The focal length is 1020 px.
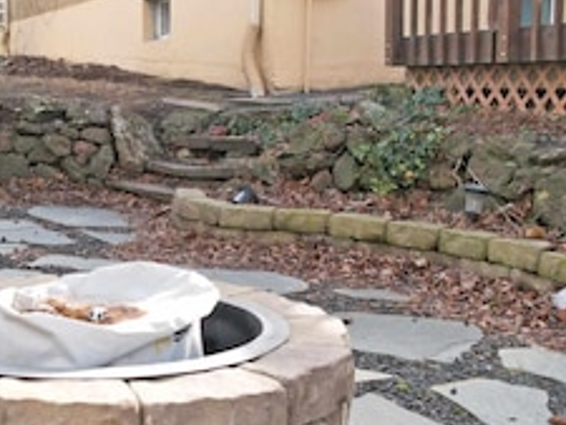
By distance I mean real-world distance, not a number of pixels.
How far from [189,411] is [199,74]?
728 centimetres

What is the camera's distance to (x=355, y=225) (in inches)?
195

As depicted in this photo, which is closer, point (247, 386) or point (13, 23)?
point (247, 386)

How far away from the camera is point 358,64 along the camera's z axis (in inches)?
316

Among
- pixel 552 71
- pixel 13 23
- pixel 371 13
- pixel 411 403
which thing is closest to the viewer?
pixel 411 403

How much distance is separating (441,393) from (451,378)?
6.1 inches

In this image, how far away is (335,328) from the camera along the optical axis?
2425 millimetres

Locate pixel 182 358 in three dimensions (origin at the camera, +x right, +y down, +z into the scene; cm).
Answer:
(-23, 33, 233)

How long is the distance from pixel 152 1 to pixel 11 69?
1.58 m

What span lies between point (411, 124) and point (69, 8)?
7826 millimetres

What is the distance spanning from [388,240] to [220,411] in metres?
3.05

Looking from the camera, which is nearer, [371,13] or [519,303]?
[519,303]

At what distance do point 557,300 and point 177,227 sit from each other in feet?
7.41

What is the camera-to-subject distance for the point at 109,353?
217 centimetres

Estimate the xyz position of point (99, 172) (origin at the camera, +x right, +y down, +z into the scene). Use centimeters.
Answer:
(-124, -27, 685)

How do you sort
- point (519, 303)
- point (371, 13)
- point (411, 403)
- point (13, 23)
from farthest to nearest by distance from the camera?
point (13, 23), point (371, 13), point (519, 303), point (411, 403)

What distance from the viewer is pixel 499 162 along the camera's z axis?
4900 millimetres

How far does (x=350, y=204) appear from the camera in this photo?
17.5 ft

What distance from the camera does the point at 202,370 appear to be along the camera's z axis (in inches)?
79.8

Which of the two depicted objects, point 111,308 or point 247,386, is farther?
point 111,308

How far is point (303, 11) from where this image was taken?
7.84 m

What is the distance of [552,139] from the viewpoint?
4.96m

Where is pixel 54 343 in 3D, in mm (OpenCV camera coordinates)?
(-494, 282, 2159)
